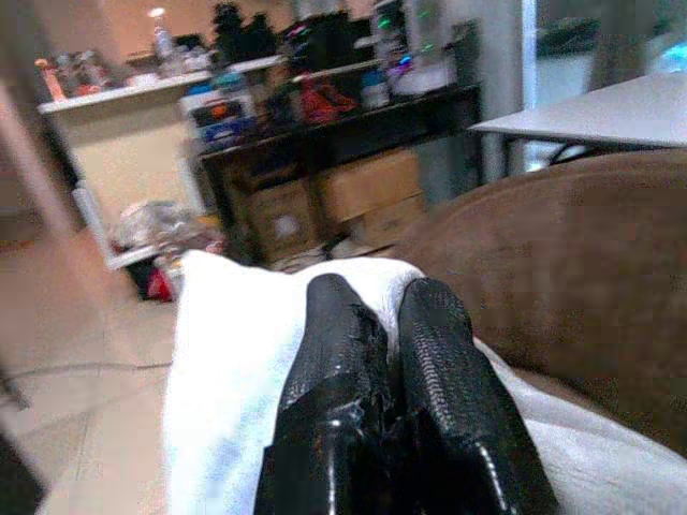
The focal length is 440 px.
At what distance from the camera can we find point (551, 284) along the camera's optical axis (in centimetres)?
67.1

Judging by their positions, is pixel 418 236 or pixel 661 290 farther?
pixel 418 236

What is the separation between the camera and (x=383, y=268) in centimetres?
10.7

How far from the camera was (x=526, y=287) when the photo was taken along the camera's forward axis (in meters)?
0.695

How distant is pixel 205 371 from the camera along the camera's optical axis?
0.340ft

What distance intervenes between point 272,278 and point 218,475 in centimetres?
6.0

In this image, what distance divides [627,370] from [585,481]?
629mm

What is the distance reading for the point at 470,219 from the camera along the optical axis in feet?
2.411

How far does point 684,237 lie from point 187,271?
61.7 centimetres

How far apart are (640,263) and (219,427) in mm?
637

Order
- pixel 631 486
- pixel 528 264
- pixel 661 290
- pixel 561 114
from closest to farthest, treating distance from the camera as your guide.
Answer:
pixel 631 486 → pixel 661 290 → pixel 528 264 → pixel 561 114

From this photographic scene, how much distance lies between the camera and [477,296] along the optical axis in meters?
0.730

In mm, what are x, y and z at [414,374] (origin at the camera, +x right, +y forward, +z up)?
(11, 68, -19)

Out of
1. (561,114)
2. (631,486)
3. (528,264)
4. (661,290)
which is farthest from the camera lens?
(561,114)

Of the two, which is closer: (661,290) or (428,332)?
(428,332)

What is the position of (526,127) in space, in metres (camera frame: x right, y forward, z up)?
(0.401, 0.949, 0.277)

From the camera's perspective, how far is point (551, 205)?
681 millimetres

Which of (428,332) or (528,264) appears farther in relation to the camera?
(528,264)

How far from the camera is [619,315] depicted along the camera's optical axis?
1.934 ft

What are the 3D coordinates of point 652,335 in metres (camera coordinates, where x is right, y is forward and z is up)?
(0.396, 0.554, -0.106)

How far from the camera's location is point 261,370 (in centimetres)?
9.8
